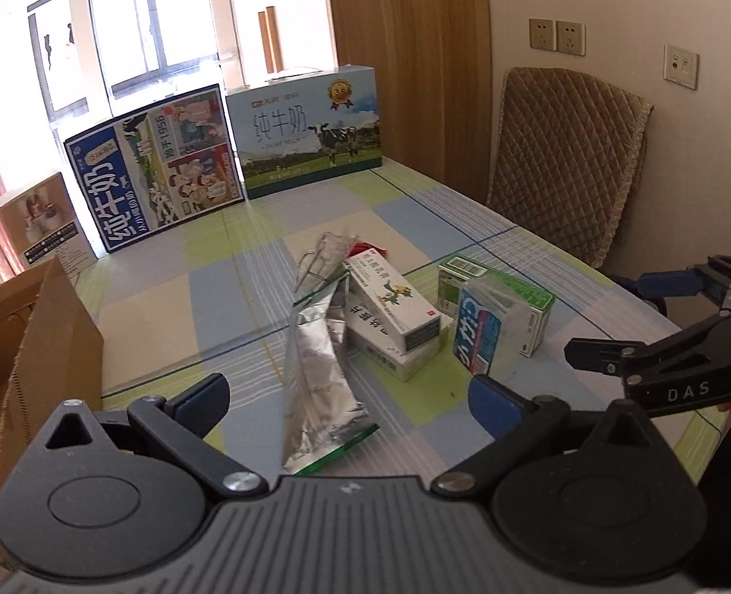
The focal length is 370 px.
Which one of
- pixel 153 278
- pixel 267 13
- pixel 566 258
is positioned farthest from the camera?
pixel 267 13

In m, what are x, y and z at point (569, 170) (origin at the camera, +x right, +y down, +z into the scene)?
(0.498, -0.300, 0.749)

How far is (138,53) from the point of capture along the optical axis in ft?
6.601

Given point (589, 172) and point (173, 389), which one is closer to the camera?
point (173, 389)

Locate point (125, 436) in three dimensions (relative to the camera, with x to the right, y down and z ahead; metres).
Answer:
(-0.065, 0.039, 0.079)

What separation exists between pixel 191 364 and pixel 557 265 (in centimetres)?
44.3

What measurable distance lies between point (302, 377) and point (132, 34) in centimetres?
322.5

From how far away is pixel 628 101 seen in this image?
0.541m

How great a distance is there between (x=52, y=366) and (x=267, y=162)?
19.45 inches

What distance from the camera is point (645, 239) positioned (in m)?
0.693

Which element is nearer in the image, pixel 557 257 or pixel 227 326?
pixel 227 326

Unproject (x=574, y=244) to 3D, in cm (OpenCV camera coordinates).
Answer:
(52.6, -12.9, 80.7)

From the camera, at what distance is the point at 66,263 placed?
1.541 ft

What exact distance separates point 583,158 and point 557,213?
0.543 ft

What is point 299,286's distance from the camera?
38.6 centimetres

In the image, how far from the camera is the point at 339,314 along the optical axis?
1.074 ft

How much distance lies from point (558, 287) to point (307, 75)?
52.6 centimetres

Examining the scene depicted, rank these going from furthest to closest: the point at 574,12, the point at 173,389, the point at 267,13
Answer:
the point at 267,13
the point at 574,12
the point at 173,389

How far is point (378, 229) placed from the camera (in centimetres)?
51.3

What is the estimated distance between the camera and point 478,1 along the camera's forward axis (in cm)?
72.1

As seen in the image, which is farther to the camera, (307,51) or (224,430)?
(307,51)

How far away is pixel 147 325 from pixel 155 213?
260 millimetres

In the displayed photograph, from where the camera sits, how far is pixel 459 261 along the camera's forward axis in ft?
1.144
